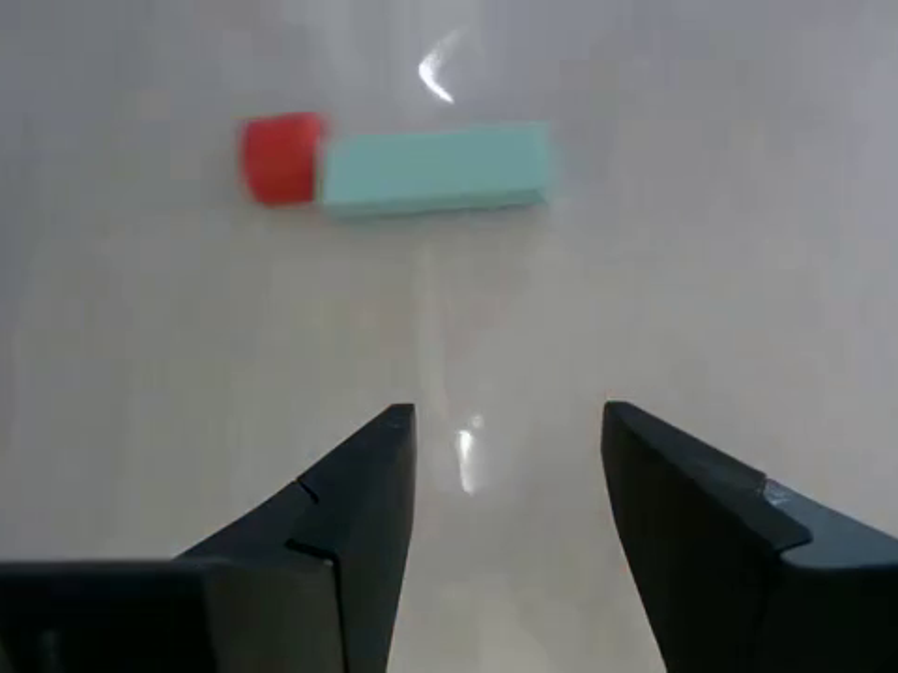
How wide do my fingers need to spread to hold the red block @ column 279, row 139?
3.0 centimeters
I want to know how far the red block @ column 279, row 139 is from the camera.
24.3 centimeters
